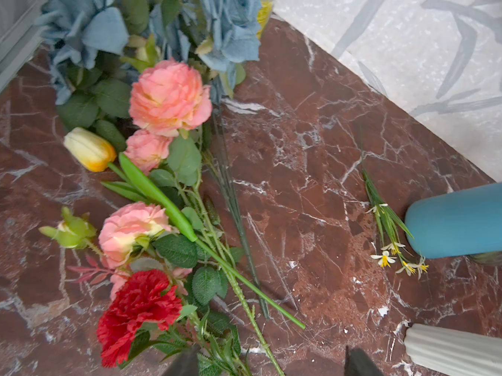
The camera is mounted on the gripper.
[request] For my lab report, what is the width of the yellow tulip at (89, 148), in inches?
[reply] 1.2 in
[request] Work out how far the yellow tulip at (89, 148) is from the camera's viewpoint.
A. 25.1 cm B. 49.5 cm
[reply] A. 25.1 cm
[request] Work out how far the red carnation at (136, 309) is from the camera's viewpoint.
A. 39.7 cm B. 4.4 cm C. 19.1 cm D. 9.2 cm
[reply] C. 19.1 cm
